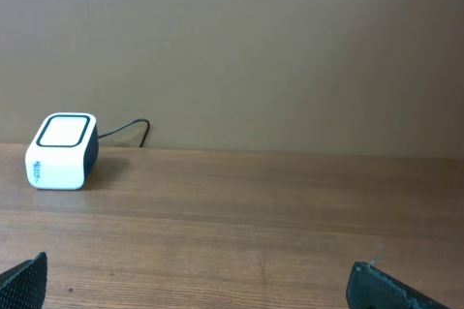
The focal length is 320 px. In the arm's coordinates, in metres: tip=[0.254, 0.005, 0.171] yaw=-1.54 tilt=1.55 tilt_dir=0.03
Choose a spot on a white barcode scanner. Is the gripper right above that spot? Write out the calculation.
White barcode scanner: at (62, 150)
Going straight down, the gripper lands: below the picture
Offset right in the picture ≈ -0.203 m
Offset up in the picture ≈ 0.362 m
Picture right, in the arm's axes = (cos(yaw), sin(yaw)) = (cos(-1.54), sin(-1.54)) = (0.031, -1.000)
Picture up, in the arm's axes = (-sin(yaw), cos(yaw)) = (1.000, 0.031)
Move = offset right × picture right + offset up × picture up = -0.203 × (0.031, -1.000) + 0.362 × (1.000, 0.031) = (0.356, 0.214) m
New position = tip + move = (0.254, 0.005) + (0.356, 0.214) = (0.610, 0.219) m
Length of the move = √(0.356² + 0.214²) = 0.415 m
Lined up (within 0.02 m)? 0.415 ≥ 0.02, so no
